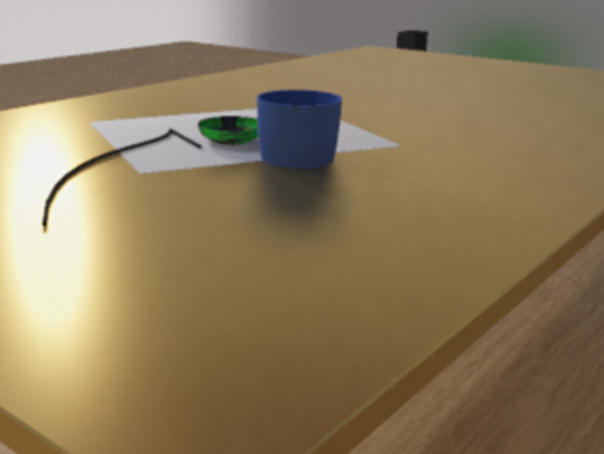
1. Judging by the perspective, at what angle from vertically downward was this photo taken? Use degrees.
69
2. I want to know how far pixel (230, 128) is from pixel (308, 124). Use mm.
226
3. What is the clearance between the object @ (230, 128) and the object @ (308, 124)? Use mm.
25
